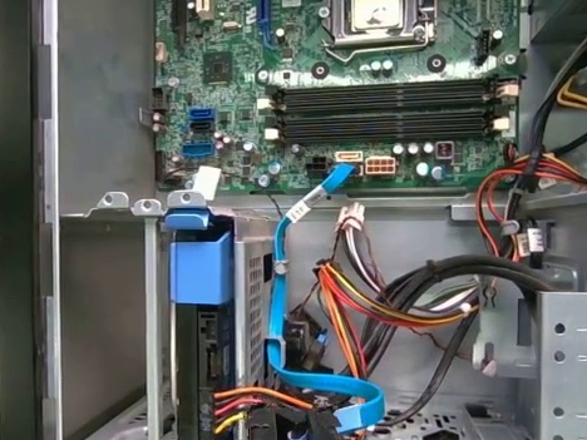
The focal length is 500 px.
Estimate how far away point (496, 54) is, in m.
0.316
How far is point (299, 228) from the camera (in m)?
0.355
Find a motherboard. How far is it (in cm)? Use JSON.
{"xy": [314, 50], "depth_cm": 34.1}
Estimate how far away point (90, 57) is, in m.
0.291
